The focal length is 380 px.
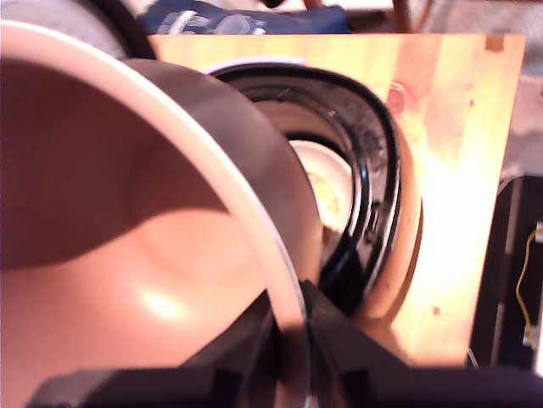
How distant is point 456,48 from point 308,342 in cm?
40.3

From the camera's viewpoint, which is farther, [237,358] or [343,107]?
[343,107]

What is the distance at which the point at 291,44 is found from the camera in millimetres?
482

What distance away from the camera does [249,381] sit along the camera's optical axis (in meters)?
0.08

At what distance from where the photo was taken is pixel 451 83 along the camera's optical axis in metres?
0.40

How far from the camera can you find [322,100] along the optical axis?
29.0 centimetres

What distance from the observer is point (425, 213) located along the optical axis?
38.0 centimetres

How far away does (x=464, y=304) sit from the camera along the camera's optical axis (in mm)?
356

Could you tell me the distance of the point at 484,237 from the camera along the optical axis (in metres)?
0.36

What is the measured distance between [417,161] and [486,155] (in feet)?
0.20

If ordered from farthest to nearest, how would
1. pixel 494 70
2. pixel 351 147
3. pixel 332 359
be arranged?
pixel 494 70 → pixel 351 147 → pixel 332 359

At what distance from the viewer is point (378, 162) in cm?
26.3

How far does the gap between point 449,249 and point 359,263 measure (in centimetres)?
16.1

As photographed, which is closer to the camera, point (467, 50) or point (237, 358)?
point (237, 358)

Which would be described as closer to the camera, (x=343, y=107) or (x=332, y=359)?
(x=332, y=359)

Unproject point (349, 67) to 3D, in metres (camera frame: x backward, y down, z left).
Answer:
(-0.446, -0.156, -0.086)

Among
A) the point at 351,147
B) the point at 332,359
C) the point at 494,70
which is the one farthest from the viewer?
the point at 494,70

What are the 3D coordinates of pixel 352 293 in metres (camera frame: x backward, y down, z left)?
(-0.250, 0.059, -0.051)

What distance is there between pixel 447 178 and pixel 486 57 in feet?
0.43

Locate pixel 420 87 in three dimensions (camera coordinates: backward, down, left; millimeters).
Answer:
(-408, -122, -154)

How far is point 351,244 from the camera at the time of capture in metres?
0.26
